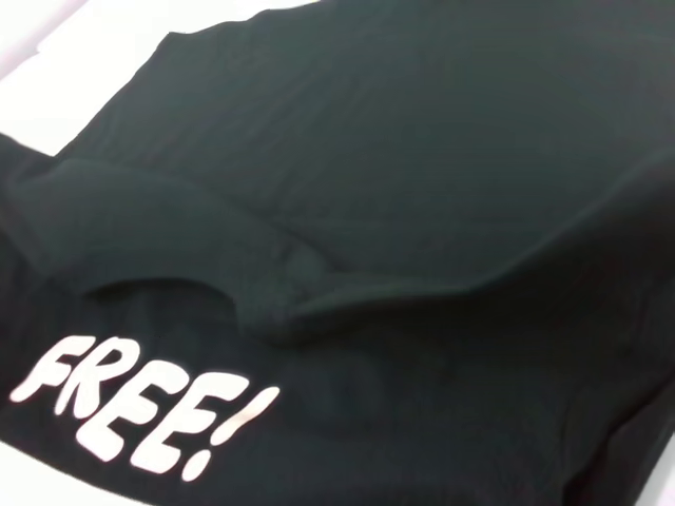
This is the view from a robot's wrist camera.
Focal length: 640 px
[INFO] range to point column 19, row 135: 65.5 centimetres.
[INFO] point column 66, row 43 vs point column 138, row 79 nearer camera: Point column 138, row 79.
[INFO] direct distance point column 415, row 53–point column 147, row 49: 34.6 centimetres.
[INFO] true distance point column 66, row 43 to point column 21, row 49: 11.9 centimetres.
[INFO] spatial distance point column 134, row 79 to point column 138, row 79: 0.5 centimetres.
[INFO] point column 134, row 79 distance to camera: 62.6 centimetres.
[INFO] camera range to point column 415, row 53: 45.9 centimetres.
